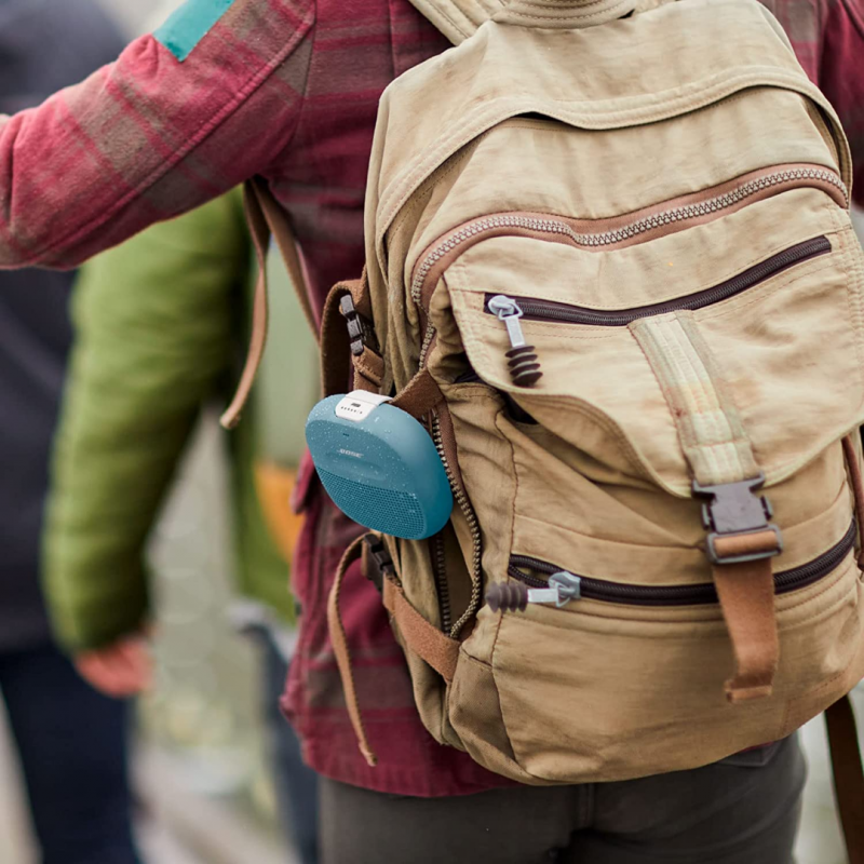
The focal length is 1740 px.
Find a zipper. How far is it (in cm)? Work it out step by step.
Pixel: (625, 227)
Endpoints: (418, 262), (839, 178)
Apparent size = √((839 - 418)² + (262 - 178)²) = 429 px
Physical size ≈ 28.4 cm
Depth = focal length · physical size / apparent size = 1740 · 28.4 / 429 = 115.2 cm
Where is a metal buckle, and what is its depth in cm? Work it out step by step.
Pixel: (737, 516)
Endpoints: (694, 480), (763, 557)
Apparent size = √((763 - 694)² + (557 - 480)²) = 103 px
Physical size ≈ 6.3 cm
Depth = focal length · physical size / apparent size = 1740 · 6.3 / 103 = 106.4 cm
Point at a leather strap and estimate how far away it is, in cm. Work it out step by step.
Pixel: (287, 246)
Endpoints: (231, 428), (266, 184)
Apparent size = √((266 - 231)² + (428 - 184)²) = 246 px
Physical size ≈ 18.4 cm
Depth = focal length · physical size / apparent size = 1740 · 18.4 / 246 = 130.1 cm
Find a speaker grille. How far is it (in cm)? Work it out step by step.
Pixel: (376, 505)
Endpoints: (321, 481), (424, 527)
Apparent size = √((424 - 321)² + (527 - 481)²) = 113 px
Physical size ≈ 7.6 cm
Depth = focal length · physical size / apparent size = 1740 · 7.6 / 113 = 117.0 cm
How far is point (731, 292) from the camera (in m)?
1.140
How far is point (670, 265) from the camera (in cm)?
114.2
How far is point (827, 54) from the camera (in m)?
1.299
